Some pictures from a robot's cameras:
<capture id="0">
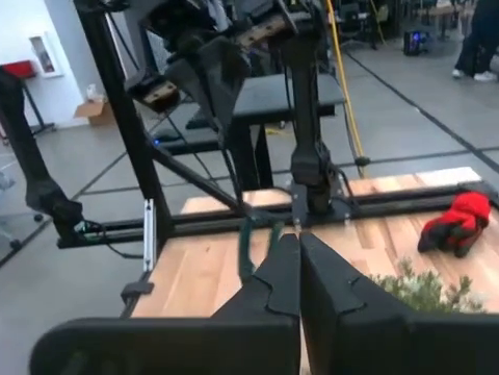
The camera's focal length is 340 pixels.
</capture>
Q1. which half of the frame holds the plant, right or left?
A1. Right.

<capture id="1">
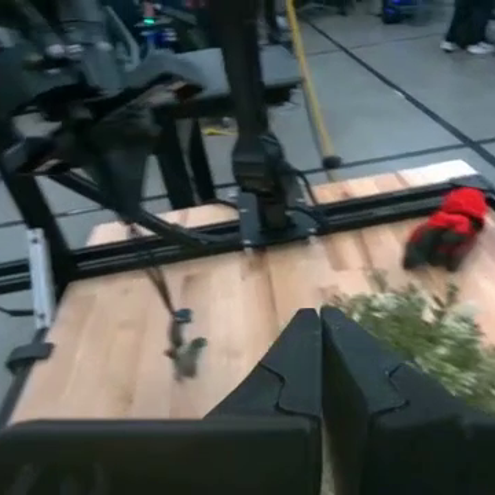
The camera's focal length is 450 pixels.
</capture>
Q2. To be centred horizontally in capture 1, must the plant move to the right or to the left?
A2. Left.

